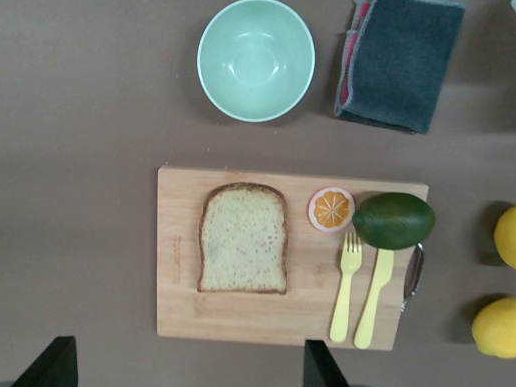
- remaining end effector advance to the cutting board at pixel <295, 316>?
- Approximately 35.4 centimetres
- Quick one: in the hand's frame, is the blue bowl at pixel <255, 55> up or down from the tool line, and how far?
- 19.9 centimetres up
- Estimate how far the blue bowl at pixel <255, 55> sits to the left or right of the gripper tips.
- 5.4 centimetres to the right
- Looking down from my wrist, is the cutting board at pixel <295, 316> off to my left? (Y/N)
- N
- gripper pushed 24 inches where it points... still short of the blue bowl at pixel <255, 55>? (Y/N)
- N
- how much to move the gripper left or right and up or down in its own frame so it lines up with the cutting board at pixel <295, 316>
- 11.9 centimetres to the right; 13.2 centimetres down
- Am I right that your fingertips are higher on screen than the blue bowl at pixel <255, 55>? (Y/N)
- N
